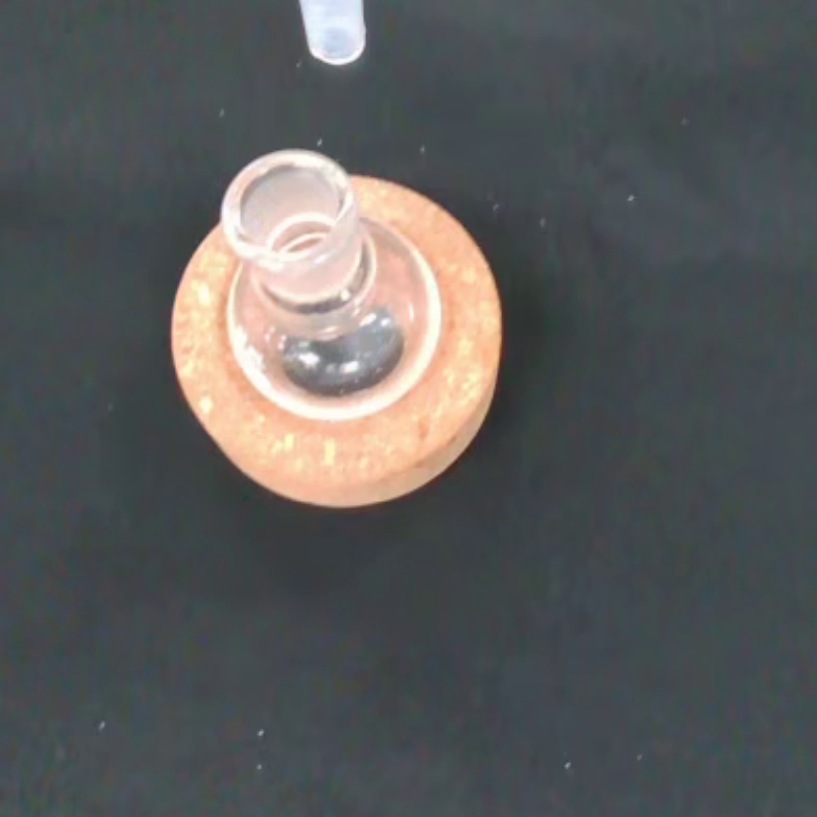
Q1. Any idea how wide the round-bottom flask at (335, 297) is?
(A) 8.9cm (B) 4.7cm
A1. B

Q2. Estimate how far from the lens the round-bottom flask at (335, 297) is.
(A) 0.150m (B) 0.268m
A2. B

